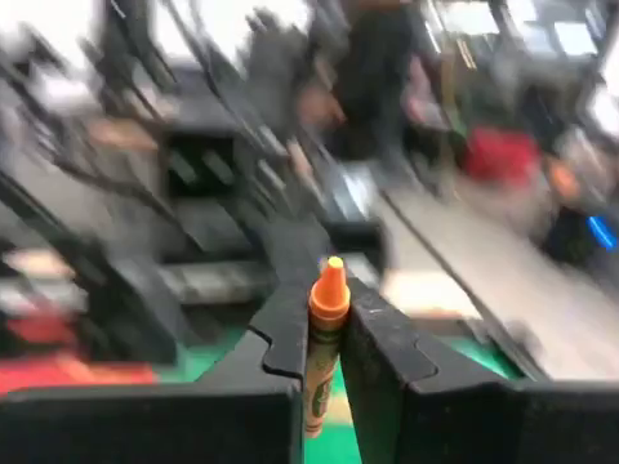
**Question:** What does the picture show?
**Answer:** A dark gripper holds an orange crayon upright in front of a blurred, cluttered room with green and red surfaces below.

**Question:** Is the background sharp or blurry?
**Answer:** Very blurry

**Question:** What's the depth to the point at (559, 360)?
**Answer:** 7.1 feet.

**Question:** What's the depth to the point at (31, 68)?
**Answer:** 4.9 feet.

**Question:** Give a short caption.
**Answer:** Gripper holding an orange crayon

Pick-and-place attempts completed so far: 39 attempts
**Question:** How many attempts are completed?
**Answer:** 39 attempts

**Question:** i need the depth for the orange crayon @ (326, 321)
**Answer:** 0.3 feet.

